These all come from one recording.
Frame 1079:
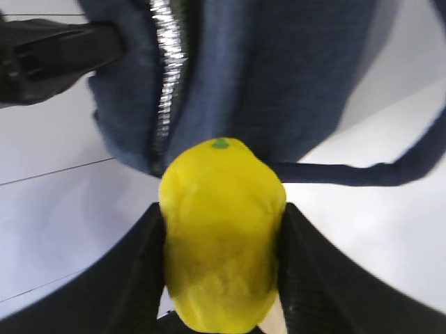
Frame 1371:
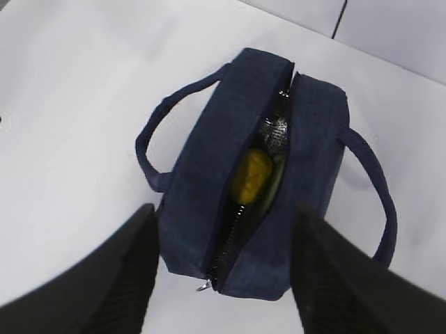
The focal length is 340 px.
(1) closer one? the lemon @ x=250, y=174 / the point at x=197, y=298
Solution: The lemon @ x=250, y=174, I think.
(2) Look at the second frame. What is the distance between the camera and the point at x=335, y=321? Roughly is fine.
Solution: 8 centimetres from the camera.
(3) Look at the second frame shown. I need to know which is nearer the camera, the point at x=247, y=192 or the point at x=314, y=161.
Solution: I'd say the point at x=314, y=161.
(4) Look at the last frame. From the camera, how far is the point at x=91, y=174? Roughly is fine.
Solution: Its depth is about 50 centimetres.
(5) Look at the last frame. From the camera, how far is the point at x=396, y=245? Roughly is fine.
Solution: The point at x=396, y=245 sits about 44 centimetres away.
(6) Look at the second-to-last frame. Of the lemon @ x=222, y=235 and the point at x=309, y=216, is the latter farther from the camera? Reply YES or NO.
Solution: YES.
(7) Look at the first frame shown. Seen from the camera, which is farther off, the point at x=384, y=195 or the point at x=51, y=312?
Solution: That would be the point at x=384, y=195.
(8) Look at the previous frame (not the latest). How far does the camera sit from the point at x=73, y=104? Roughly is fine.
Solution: Estimated at 75 centimetres.
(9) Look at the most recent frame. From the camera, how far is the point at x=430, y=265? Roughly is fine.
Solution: Approximately 43 centimetres.
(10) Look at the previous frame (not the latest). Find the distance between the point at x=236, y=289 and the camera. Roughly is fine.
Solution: I'd estimate 10 centimetres.
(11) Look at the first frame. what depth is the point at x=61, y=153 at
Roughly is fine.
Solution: Maybe 76 centimetres.
